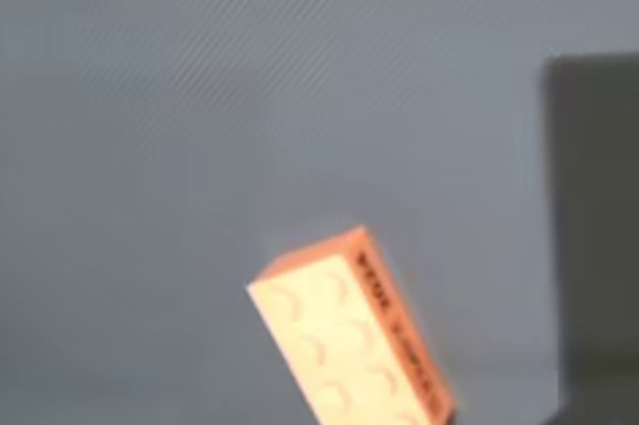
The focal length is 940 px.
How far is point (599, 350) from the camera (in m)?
0.15
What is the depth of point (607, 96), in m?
0.13
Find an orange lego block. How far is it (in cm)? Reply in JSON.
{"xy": [337, 315], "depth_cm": 15.0}
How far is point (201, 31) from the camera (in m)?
0.15
